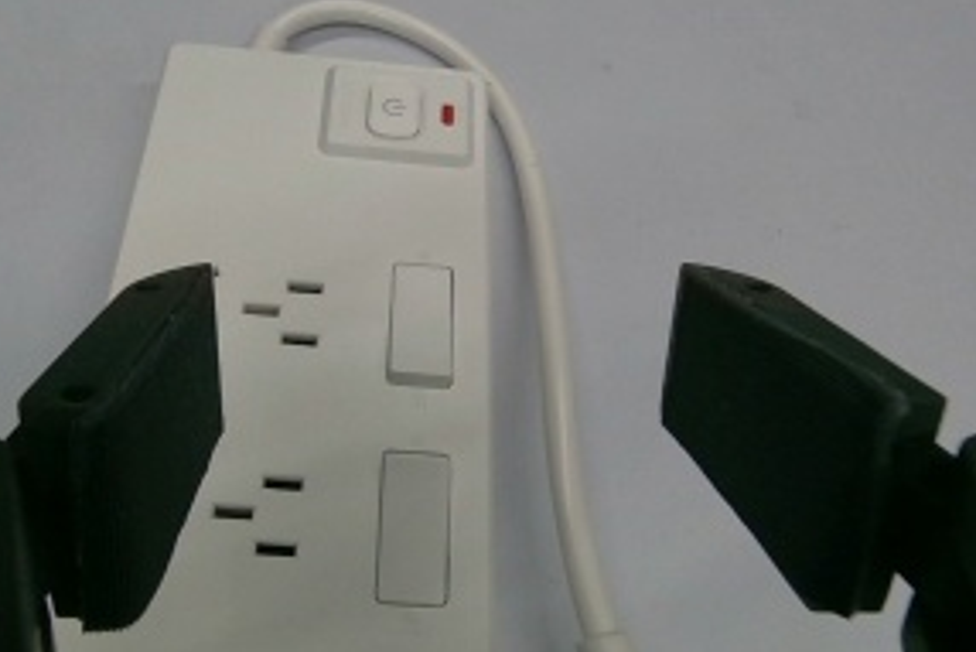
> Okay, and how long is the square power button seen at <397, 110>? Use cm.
about 3.8 cm
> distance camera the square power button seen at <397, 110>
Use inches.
about 7.4 in
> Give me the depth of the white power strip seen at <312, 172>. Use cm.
about 18.0 cm
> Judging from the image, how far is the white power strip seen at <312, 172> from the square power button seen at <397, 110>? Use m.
about 0.028 m
